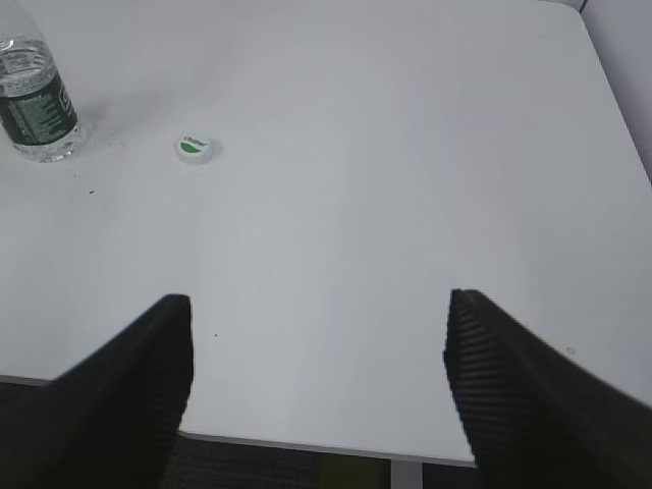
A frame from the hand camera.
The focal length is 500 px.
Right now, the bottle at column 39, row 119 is 0.392 m from the gripper tips.
